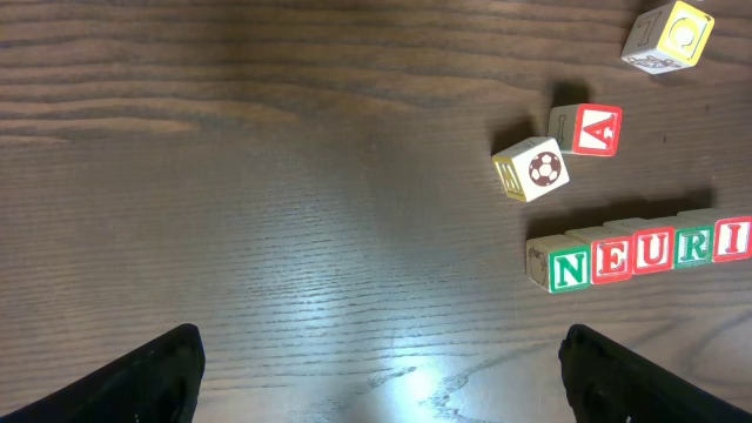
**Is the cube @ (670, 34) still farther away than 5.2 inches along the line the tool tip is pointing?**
Yes

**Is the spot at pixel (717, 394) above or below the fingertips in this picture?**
Below

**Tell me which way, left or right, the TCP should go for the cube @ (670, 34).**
Right

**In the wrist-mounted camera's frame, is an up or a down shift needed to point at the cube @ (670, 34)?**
Up

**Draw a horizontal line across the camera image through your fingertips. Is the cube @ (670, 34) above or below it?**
Above

